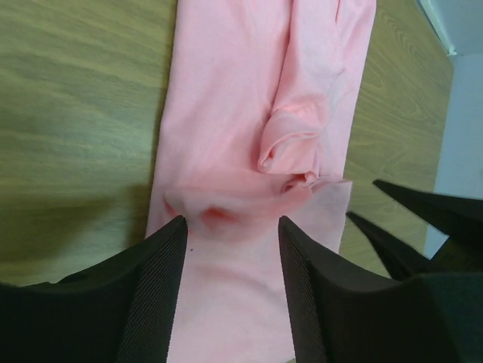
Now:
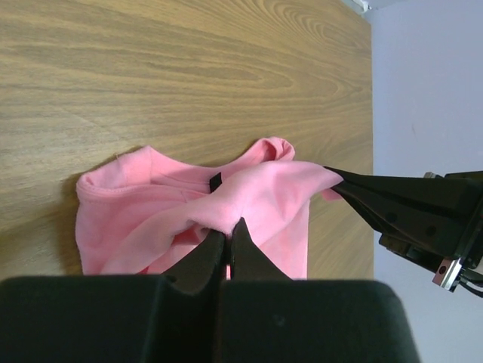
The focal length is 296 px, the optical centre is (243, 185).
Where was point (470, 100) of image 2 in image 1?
out of view
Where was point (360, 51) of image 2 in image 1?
[440, 87]
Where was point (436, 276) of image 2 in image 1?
moved
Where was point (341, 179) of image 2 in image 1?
moved
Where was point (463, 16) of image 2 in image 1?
out of view
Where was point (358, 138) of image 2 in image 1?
[424, 167]
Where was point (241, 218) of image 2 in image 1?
moved
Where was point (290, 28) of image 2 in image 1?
[389, 38]
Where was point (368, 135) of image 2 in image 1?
[433, 170]
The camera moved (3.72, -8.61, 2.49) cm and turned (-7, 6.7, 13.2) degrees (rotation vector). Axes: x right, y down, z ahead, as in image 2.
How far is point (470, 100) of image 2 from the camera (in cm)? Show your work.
Same point in image 1: out of view, so can't triangulate
Estimated depth: about 57.4 cm
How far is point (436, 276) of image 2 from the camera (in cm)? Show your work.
Same point in image 1: it moved, so can't triangulate
Estimated depth: about 19.1 cm
